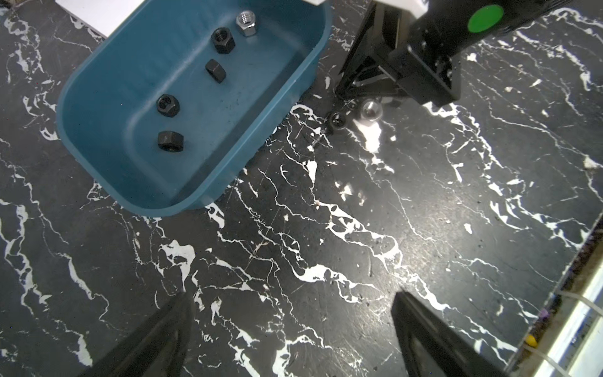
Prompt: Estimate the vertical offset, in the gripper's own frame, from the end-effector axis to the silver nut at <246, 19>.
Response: Up: 138 millimeters

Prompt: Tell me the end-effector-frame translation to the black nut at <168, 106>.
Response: Left: 142 millimeters; up: 52 millimeters; forward: 185 millimeters

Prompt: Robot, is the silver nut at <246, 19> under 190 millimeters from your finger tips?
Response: No

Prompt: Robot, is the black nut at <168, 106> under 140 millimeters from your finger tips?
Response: No

